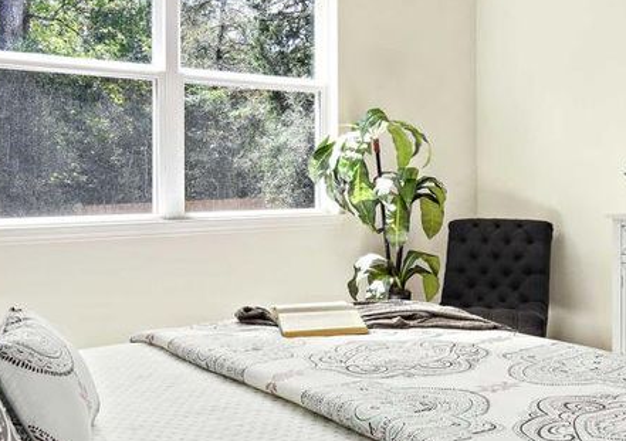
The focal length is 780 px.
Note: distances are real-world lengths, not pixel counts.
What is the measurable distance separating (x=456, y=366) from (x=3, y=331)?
99 centimetres

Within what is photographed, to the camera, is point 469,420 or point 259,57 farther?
point 259,57

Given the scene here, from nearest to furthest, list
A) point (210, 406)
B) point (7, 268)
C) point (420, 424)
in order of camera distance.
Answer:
1. point (420, 424)
2. point (210, 406)
3. point (7, 268)

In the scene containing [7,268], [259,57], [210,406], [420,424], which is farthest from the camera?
[259,57]

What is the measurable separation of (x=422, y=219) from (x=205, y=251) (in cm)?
113

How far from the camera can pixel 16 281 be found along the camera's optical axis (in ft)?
10.9

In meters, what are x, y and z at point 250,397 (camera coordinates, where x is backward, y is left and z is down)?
(-1.74, 0.13, 0.39)

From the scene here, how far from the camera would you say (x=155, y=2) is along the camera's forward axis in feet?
12.1

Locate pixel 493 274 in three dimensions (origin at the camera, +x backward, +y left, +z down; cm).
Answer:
(-416, -98, 29)

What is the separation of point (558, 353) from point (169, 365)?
100cm

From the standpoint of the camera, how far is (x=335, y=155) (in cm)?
396

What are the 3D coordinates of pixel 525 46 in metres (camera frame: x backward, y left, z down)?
(-4.41, -1.24, -1.02)

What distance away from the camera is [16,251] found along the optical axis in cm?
332

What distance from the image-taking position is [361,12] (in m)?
4.22

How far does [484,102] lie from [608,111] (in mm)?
889

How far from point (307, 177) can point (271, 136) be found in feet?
1.03

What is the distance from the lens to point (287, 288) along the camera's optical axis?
4.07 meters

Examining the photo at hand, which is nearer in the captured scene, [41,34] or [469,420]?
[469,420]

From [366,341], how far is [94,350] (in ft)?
2.53

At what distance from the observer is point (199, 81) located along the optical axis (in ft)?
12.5

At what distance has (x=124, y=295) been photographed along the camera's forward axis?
141 inches

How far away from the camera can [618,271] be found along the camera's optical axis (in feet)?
11.6
